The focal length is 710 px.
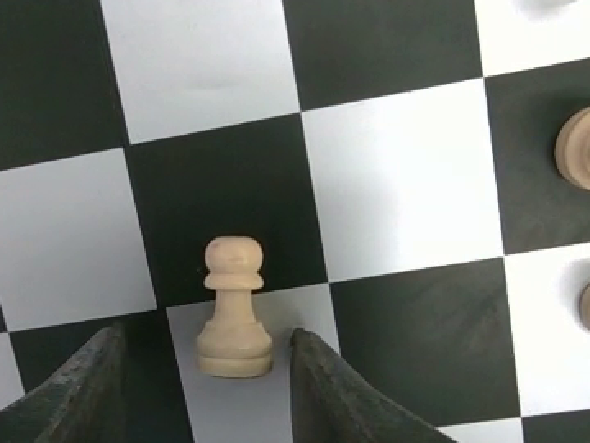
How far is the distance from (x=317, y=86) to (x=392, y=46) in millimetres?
16

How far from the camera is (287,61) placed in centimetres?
14.2

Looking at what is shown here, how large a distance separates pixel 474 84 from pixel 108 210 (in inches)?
3.05

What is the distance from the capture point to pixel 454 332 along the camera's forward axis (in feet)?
0.496

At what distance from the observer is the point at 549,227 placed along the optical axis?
0.147 metres

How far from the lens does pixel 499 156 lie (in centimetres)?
14.5

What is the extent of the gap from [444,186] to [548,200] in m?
0.020

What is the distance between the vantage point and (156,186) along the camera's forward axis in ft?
0.481

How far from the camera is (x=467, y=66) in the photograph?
0.142 meters

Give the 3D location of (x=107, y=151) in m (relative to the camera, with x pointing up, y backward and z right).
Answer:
(0.015, -0.146, -0.039)

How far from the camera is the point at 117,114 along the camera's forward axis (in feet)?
0.473

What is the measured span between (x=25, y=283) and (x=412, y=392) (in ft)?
0.288

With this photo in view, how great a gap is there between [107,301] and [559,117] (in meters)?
0.099

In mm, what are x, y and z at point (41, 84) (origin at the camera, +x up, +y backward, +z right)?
(28, -143, -52)

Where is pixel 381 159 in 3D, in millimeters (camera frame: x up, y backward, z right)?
(12, -145, 17)

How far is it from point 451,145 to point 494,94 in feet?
0.040

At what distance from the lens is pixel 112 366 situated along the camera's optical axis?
11.9cm

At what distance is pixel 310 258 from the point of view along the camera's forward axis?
0.149m
